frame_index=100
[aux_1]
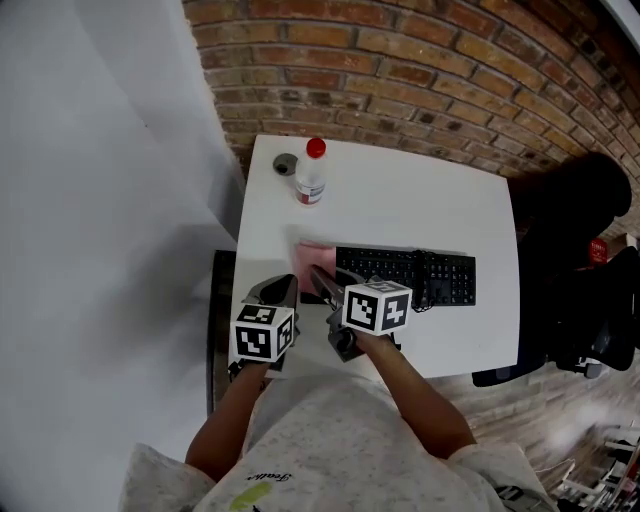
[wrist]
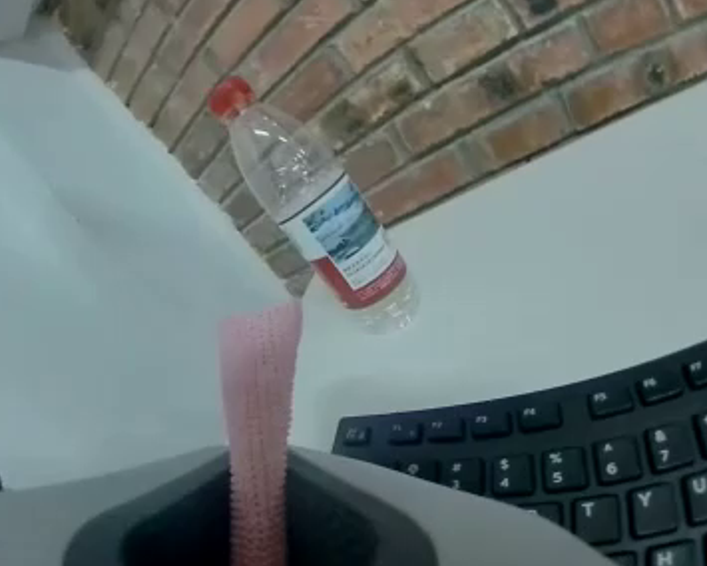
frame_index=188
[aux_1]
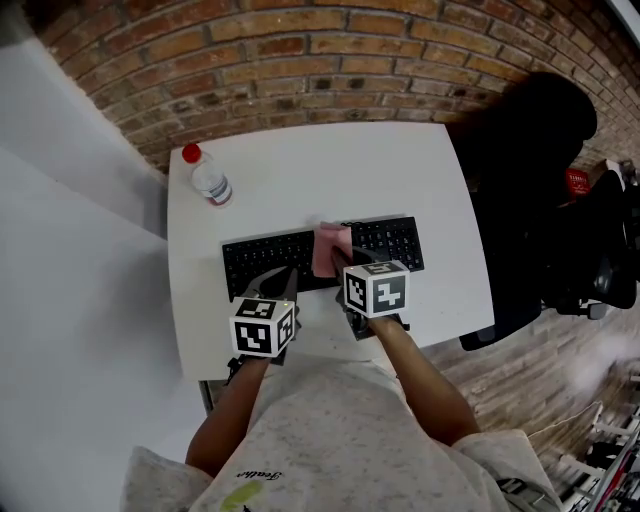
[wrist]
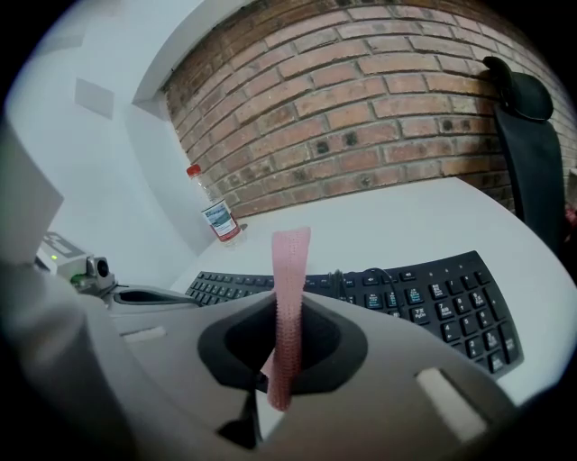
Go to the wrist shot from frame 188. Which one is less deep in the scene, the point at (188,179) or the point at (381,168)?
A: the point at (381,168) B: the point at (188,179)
A
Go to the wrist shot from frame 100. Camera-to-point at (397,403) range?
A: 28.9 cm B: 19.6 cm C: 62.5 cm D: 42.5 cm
B
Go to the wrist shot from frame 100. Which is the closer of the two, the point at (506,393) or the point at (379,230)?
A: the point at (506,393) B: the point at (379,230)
A
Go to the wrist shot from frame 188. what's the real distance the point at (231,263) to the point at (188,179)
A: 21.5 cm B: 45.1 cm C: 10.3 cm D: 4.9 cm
B
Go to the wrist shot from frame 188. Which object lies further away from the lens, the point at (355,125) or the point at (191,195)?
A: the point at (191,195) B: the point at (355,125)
A
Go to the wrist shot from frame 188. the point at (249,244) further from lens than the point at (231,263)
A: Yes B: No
A
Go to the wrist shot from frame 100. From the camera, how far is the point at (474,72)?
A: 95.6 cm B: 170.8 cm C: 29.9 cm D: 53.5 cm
C
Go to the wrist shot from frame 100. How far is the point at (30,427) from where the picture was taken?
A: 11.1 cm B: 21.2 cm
B
